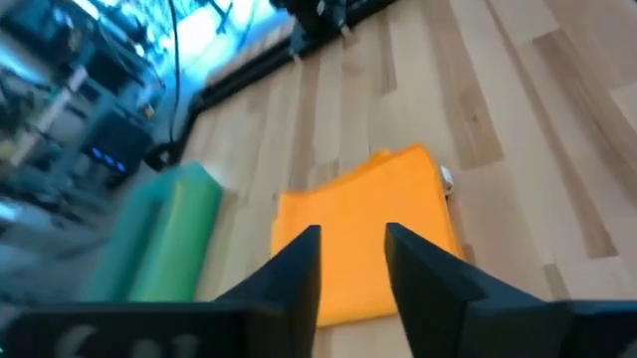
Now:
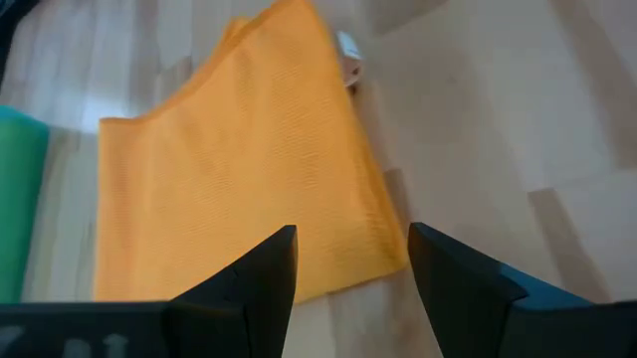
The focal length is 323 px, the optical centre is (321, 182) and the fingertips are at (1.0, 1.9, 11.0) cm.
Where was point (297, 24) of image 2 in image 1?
[417, 159]
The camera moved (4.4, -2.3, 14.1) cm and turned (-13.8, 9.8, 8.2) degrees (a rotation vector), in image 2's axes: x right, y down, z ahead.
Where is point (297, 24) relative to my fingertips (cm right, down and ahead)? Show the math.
In image 1: (417, 159)
Lens distortion: small
Without the rotation = (417, 159) rotated by (13.8, -9.8, -8.2) degrees = (353, 70)
Disparity in x = 353 − 297 = 56 px
Pixels from centre = 353 − 321 = 32 px
Depth = (focal length × move right − pixels from centre × move ahead) ÷ disparity = (323 × 4.4 − 32 × 14.1) ÷ 56 = (1421.2 − 451.2) ÷ 56 = 970 ÷ 56 = 17.3 cm
Right of the camera = (x − centre x) × depth ÷ focal length = (297 − 321) × 17.3 ÷ 323 = -1.3 cm
Down from the camera = (y − centre y) × depth ÷ focal length = (24 − 182) × 17.3 ÷ 323 = -8.5 cm
Offset = (right, down, depth) − fingertips = (-1.3, -8.5, 17.3) − (1.0, 1.9, 11.0) = (-2.3, -10.4, 6.3) cm
Is that point where the fingertips would close? no
